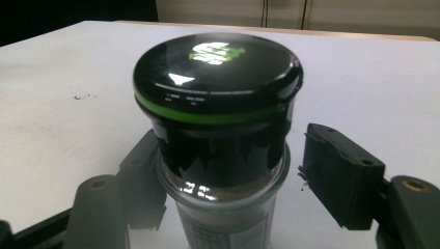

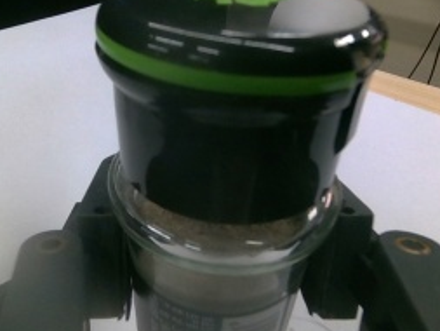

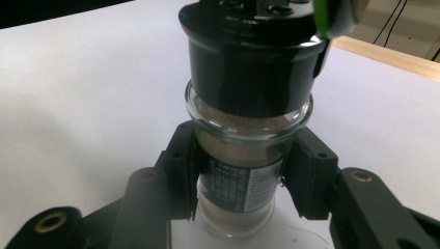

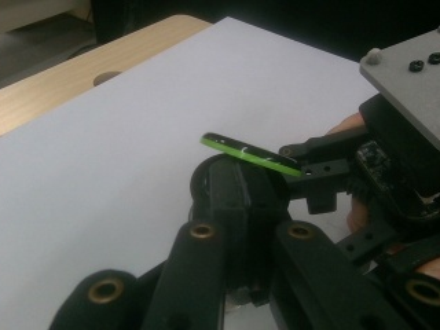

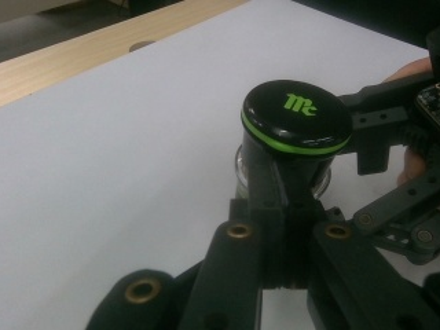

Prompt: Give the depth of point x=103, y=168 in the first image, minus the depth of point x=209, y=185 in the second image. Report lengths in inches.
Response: 4.6 inches

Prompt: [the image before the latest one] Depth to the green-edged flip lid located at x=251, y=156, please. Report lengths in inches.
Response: about 4.5 inches

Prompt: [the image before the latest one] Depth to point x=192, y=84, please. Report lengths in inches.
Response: about 14.1 inches

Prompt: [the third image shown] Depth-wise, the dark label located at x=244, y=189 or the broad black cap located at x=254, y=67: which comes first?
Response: the broad black cap

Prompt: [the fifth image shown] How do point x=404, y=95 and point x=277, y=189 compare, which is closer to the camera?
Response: point x=277, y=189

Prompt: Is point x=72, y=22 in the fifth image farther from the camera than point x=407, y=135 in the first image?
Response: yes

